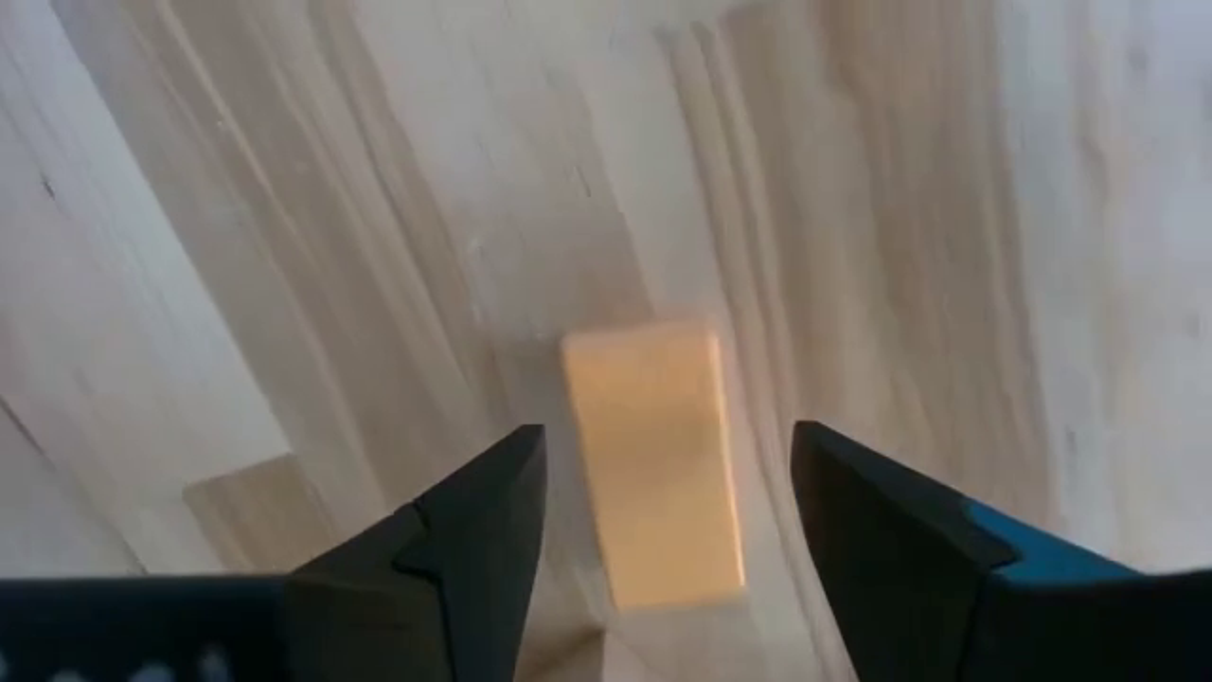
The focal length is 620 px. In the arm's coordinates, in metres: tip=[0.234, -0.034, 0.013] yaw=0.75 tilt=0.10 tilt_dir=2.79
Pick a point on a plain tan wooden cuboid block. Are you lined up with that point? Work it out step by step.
Plain tan wooden cuboid block: at (652, 465)
Going straight down, the gripper lands at: (672, 417)
Error right in the picture ~ -0.004 m
Error up in the picture ~ -0.010 m
Picture right, in the arm's axes = (cos(yaw), sin(yaw)) = (cos(0.75), sin(0.75)) = (0.732, 0.682)
Picture up, in the arm's axes = (-sin(yaw), cos(yaw)) = (-0.682, 0.732)
Move = error right * picture right + error up * picture up = -0.004 * (0.732, 0.682) + (-0.010) * (-0.682, 0.732) = (0.004, -0.010) m
Goal = tip + move = (0.234, -0.034) + (0.004, -0.010) = (0.238, -0.044) m
Length of the move = sqrt(0.004**2 + (-0.010)**2) = 0.011 m
Lined up (within 0.02 m)? 0.011 < 0.02, so yes
